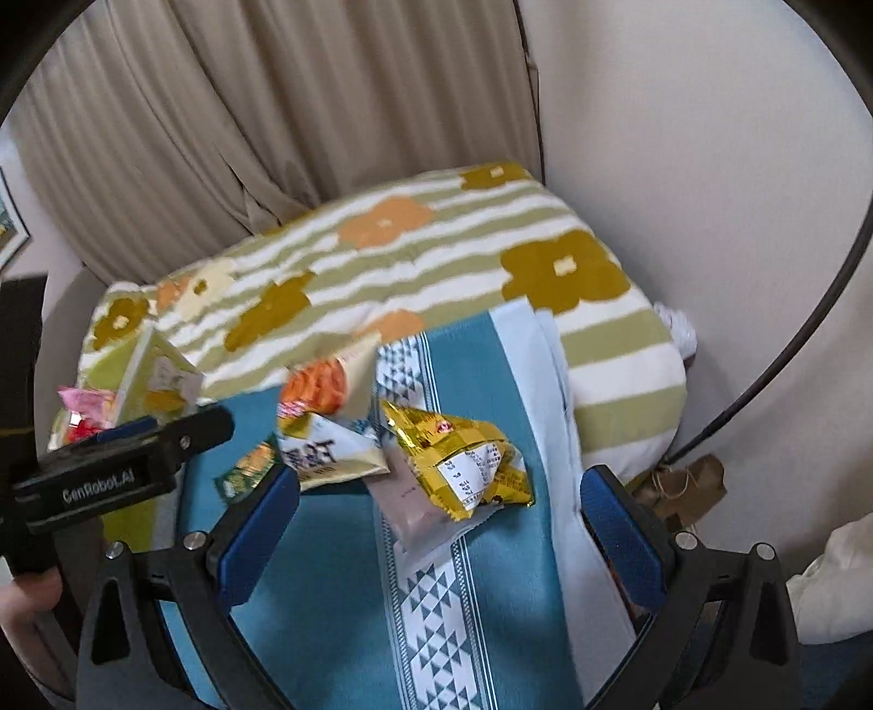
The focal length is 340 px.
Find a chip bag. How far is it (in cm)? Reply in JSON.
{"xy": [328, 442], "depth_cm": 23.3}
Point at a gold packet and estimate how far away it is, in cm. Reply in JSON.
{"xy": [465, 464], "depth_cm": 17.4}
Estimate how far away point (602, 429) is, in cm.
44.9
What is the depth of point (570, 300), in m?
0.564
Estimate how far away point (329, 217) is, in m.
0.976
